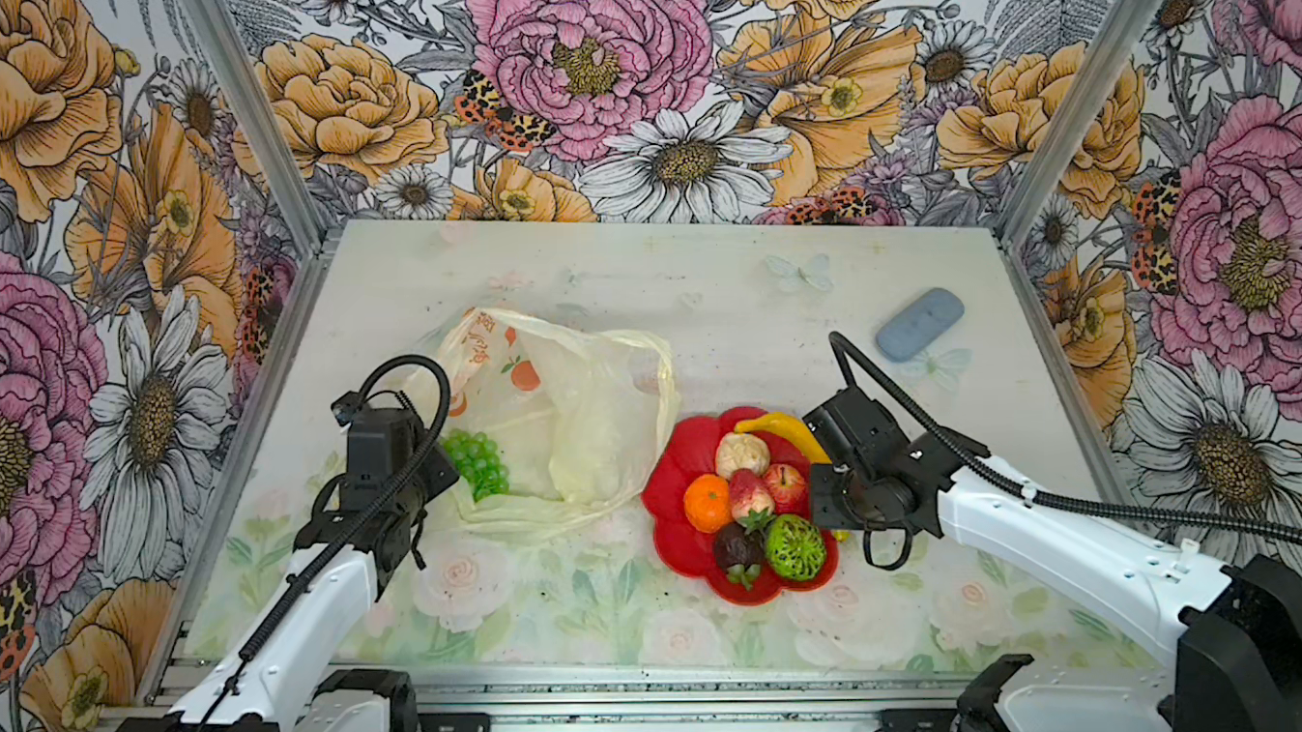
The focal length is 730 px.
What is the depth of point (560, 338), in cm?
84.1
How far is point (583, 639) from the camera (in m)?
0.839
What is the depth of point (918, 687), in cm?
82.2
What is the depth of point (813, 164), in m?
1.181
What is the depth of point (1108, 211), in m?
1.039
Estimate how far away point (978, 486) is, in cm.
56.7
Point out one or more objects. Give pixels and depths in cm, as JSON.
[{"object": "grey-blue oval case", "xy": [924, 320], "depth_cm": 108.8}]
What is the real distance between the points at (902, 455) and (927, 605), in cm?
34.4
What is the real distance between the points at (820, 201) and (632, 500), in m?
0.633
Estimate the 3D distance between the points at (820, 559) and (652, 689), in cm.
23.7
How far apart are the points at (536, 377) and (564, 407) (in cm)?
6.2
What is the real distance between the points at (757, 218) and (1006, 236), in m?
0.435
